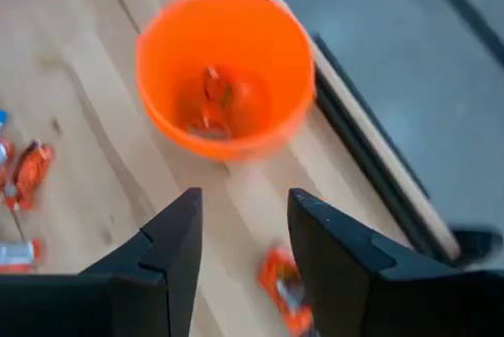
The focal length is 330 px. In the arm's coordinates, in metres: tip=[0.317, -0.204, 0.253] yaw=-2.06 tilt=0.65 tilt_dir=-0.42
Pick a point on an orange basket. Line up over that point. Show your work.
Orange basket: at (226, 71)
Spot straight below the gripper: (244, 238)
Offset right in the picture ≈ -0.018 m
Offset up in the picture ≈ 0.185 m
Picture right, in the arm's axes = (cos(yaw), sin(yaw)) = (cos(-2.06), sin(-2.06)) = (-0.470, -0.883)
Picture up, in the arm's axes = (-sin(yaw), cos(yaw)) = (0.883, -0.470)
Move = offset right × picture right + offset up × picture up = -0.018 × (-0.470, -0.883) + 0.185 × (0.883, -0.470) = (0.172, -0.071) m
New position = tip + move = (0.317, -0.204) + (0.172, -0.071) = (0.489, -0.275) m
Distance to move = √(0.172² + (-0.071)²) = 0.186 m
Already lined up (within 0.02 m)? 0.186 ≥ 0.02, so no
